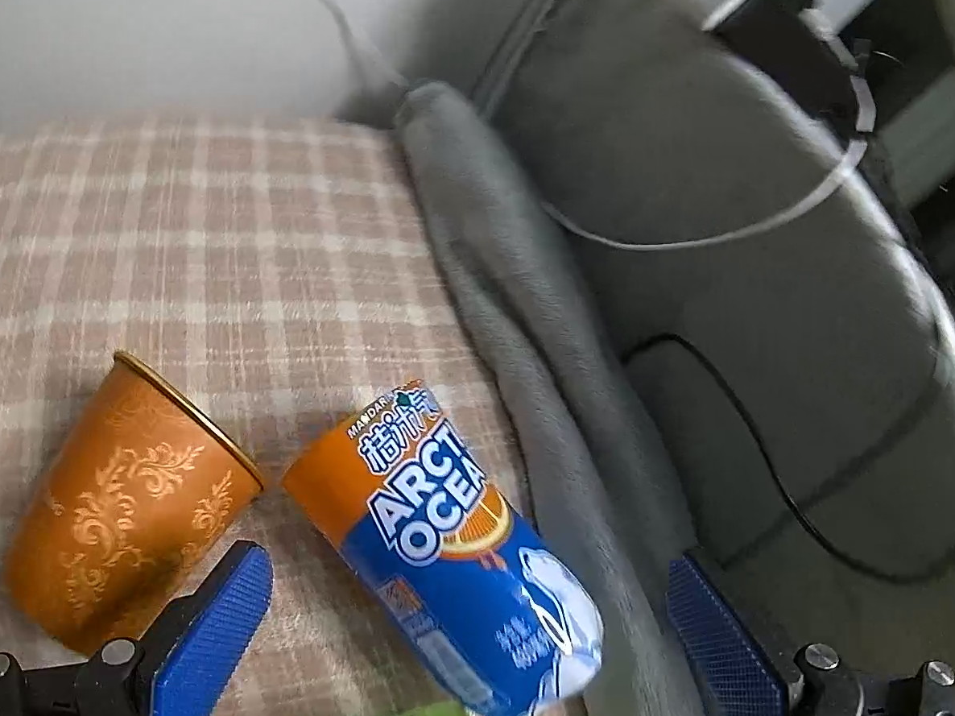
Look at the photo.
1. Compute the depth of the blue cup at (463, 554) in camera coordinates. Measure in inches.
5.9 in
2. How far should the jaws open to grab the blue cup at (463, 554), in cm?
5.5 cm
